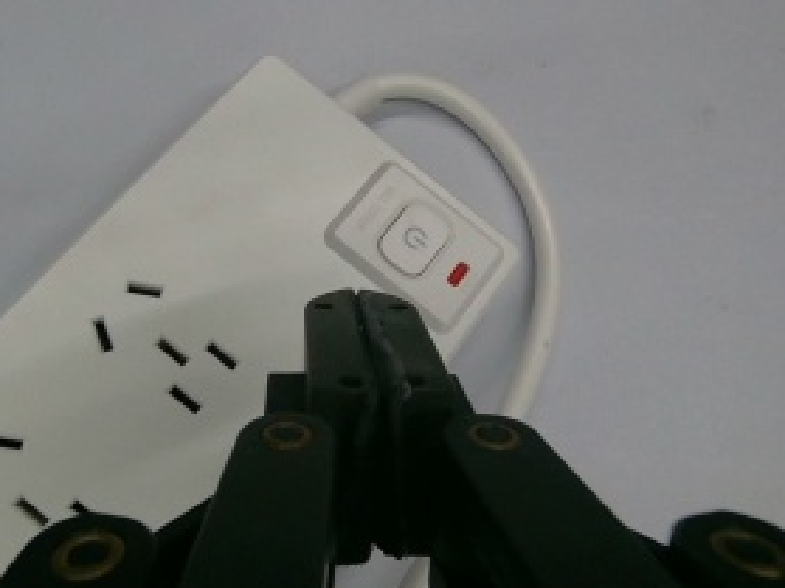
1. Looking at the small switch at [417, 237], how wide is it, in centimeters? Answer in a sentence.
The small switch at [417, 237] is approximately 1.2 cm in width.
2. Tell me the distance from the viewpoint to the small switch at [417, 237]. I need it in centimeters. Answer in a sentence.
The z-distance from the camera to the small switch at [417, 237] is 15.1 cm.
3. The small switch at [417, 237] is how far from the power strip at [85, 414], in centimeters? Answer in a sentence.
A string stretched from the power strip at [85, 414] to the small switch at [417, 237] would measure 8.8 cm.
